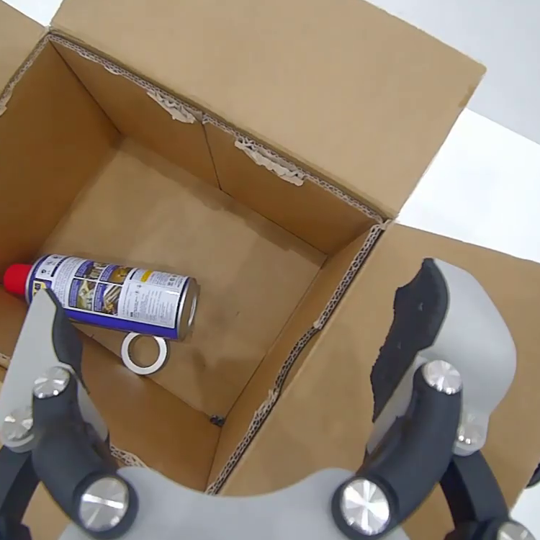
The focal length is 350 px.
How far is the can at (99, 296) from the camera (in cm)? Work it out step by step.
Physical size ≈ 6.2 cm
Edges: (94, 326), (105, 262)
Apparent size = √((105 - 94)² + (326 - 262)²) = 65 px
Distance = focal length · physical size / apparent size = 350 · 6.2 / 65 = 33.4 cm
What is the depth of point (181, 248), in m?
0.395
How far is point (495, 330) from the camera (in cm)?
7.9
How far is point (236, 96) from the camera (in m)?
0.240
